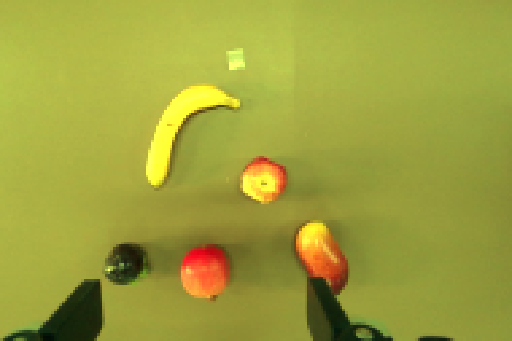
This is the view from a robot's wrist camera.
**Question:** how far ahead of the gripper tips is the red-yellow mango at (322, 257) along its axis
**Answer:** Approx. 34.6 centimetres.

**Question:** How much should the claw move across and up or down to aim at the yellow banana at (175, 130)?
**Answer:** 7.0 centimetres to the left, 6.9 centimetres up.

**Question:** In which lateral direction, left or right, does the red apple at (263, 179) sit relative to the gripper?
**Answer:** Right.

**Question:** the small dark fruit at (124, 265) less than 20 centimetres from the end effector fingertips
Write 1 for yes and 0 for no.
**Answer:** 0

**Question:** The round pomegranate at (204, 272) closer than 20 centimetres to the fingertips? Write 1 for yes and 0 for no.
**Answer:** 0

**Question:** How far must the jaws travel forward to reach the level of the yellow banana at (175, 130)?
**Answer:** Approx. 36.9 centimetres.

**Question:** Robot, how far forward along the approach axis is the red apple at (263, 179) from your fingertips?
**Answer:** Approx. 33.9 centimetres.

